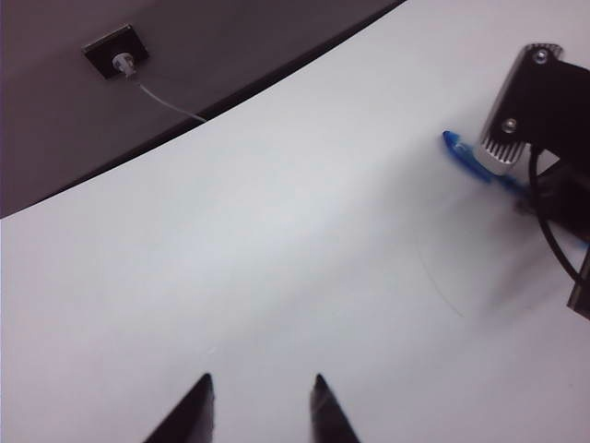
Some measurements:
**Is the spot at (395,229) or is the spot at (255,92) the farther one from the camera?**
The spot at (255,92).

**please estimate depth for the spot at (285,149)**
34.2 centimetres.

**Determine whether the spot at (80,320) is located at a distance greater than 65 centimetres from the camera. Return a boolean.**
False

**Say how far the spot at (297,406) is from the spot at (395,229).**
15.1 centimetres.

**Are the camera and the spot at (297,406) more than 70 centimetres apart? Return a boolean.**
False

**In this picture, how far from the camera is the spot at (341,252)?**
32.6 centimetres.

**depth from camera for the spot at (423,283)**
32.1 centimetres.

**Give me the direct distance from the spot at (341,252) to the spot at (80,320).**
20.4 centimetres.

